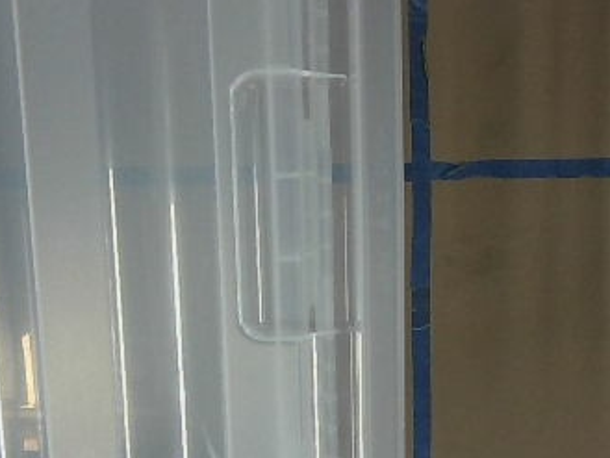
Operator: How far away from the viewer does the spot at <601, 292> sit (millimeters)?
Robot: 451 mm
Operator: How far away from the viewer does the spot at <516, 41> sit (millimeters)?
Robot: 440 mm
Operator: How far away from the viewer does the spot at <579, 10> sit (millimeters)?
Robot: 435 mm
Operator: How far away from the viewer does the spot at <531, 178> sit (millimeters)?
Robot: 447 mm
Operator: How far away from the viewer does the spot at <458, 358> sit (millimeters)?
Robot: 462 mm
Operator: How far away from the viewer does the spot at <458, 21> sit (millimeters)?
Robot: 442 mm
